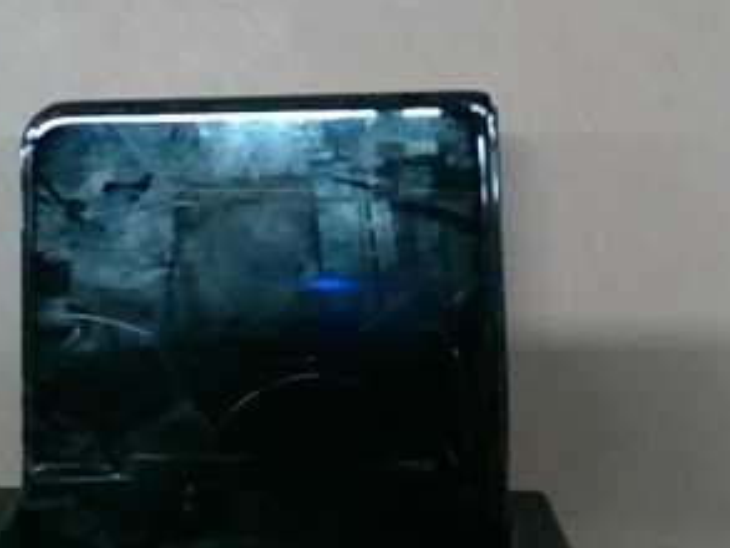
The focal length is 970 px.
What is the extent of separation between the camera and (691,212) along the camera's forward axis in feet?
0.56

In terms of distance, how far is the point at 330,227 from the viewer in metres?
0.14

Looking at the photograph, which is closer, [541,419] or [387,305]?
[387,305]

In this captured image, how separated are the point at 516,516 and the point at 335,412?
0.03 meters

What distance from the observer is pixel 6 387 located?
16.8 cm

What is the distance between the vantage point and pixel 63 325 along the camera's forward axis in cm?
13.7

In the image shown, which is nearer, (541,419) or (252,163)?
(252,163)

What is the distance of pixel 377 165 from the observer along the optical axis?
0.449 feet

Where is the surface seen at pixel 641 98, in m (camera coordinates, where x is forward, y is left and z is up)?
(0.170, -0.049, 0.031)

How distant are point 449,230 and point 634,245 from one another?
0.05 m

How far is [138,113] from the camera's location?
136 mm

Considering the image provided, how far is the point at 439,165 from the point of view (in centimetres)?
13.7

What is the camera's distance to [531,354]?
0.17 meters

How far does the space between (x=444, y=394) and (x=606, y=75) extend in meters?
0.07

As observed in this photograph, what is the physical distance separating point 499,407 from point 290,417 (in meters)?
0.03

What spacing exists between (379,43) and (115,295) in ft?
0.21

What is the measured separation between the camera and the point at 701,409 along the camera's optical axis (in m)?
0.17

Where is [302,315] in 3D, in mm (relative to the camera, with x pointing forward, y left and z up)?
(137, 9, -5)

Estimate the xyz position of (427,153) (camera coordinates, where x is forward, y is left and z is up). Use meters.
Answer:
(0.137, -0.009, 0.017)

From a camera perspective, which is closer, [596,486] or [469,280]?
[469,280]
